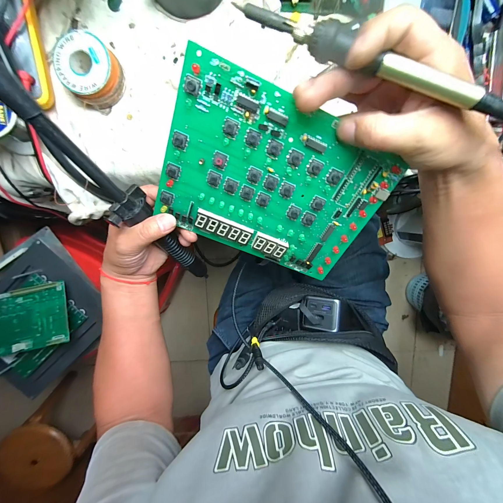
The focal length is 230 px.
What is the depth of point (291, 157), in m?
0.226
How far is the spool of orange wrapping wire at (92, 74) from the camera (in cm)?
28.2
